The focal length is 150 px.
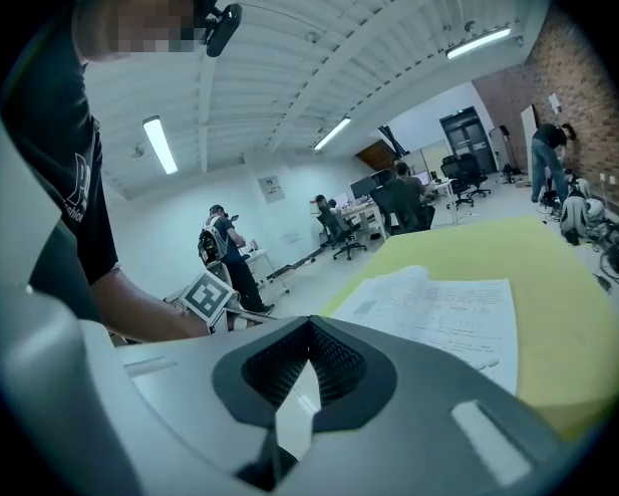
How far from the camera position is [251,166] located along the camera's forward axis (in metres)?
3.054

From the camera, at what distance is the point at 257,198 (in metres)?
3.116

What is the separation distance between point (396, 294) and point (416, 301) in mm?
40

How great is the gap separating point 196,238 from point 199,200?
0.779 metres

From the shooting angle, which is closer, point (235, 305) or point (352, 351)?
point (352, 351)

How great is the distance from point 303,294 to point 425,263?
6.452 feet

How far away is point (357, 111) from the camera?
274.1cm

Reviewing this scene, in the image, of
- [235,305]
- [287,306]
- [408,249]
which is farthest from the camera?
[287,306]

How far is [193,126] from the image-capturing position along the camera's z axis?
1527 millimetres

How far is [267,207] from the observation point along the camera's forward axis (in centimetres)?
321.2

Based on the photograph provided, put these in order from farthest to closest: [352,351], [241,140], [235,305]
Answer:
1. [241,140]
2. [235,305]
3. [352,351]

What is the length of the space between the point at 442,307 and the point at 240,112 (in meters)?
3.047

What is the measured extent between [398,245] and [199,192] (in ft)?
11.491

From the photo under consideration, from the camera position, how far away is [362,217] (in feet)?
11.673

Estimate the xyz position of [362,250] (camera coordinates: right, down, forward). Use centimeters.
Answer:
(101.5, 5.1, 280.4)

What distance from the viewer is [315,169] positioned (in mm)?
4007

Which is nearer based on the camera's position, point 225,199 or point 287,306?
point 287,306

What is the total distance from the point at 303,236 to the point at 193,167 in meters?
2.948

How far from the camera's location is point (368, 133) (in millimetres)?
3249

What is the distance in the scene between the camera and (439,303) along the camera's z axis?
0.708 ft

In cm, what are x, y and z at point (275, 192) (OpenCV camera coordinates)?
(-78.7, -127.7, 331.4)

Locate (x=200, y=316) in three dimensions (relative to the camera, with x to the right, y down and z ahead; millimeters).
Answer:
(-163, 104, 189)

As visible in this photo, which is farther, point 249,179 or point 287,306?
point 249,179
